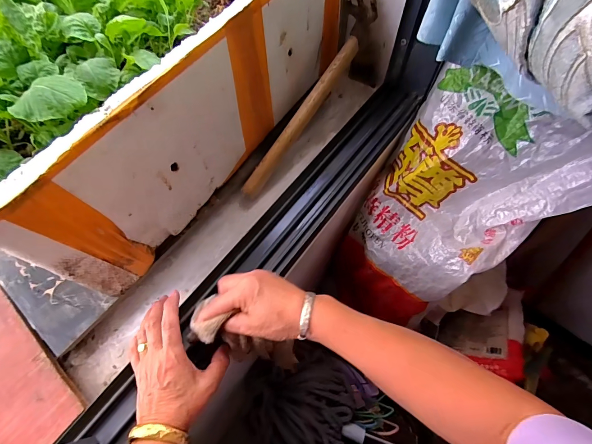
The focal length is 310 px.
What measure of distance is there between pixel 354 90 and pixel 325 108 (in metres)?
0.081

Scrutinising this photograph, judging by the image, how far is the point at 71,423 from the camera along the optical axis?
0.363 m

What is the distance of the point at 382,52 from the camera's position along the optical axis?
0.592 meters

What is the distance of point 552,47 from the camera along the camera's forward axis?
0.197 metres

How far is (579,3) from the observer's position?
174 millimetres

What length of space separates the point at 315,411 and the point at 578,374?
126.8 cm

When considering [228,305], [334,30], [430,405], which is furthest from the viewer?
[334,30]

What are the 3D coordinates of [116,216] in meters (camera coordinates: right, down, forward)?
(-0.198, -0.006, 0.340)

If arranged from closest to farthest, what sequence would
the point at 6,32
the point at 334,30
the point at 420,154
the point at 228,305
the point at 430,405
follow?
the point at 430,405 < the point at 228,305 < the point at 6,32 < the point at 420,154 < the point at 334,30

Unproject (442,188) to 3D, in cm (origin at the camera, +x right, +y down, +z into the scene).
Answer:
(22.7, -5.1, 47.9)

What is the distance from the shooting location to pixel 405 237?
523mm

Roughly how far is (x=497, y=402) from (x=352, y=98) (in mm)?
564

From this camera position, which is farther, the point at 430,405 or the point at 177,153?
the point at 177,153

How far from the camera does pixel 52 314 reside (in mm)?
422

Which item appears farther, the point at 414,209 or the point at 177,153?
the point at 414,209

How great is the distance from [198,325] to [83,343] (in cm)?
21.2

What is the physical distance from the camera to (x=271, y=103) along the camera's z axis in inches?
19.61

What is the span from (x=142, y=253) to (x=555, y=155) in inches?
21.23

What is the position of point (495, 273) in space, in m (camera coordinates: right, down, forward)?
(0.450, 0.115, 0.696)

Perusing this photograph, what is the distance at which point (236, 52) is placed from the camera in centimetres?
37.7

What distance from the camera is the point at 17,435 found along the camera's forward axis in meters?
0.360

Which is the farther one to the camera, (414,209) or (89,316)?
(414,209)

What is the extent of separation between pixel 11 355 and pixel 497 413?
0.552 metres
